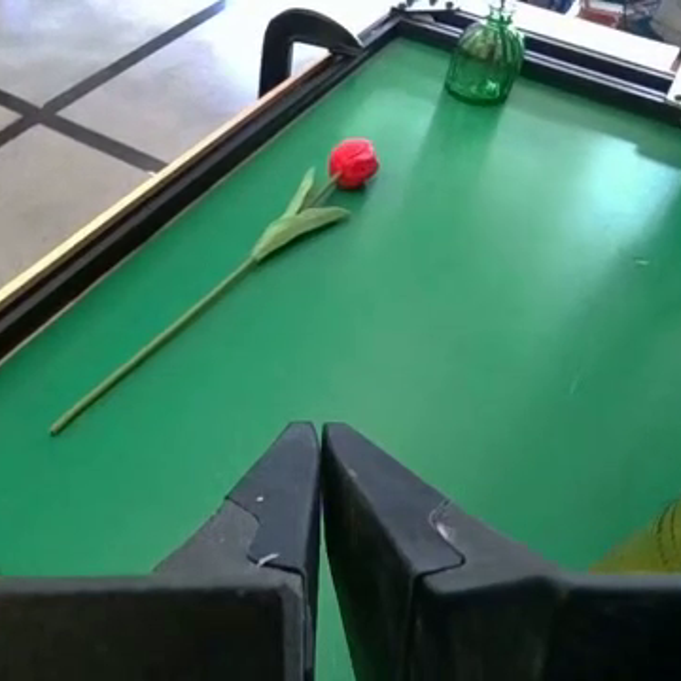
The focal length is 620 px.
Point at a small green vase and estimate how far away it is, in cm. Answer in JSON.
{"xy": [488, 53], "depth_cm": 56.5}
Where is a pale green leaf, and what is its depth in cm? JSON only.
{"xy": [316, 218], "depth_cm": 45.3}
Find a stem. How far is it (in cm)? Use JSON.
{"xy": [173, 330], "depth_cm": 39.2}
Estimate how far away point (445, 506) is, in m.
0.074
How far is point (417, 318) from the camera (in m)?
0.413
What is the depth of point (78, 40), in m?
2.405
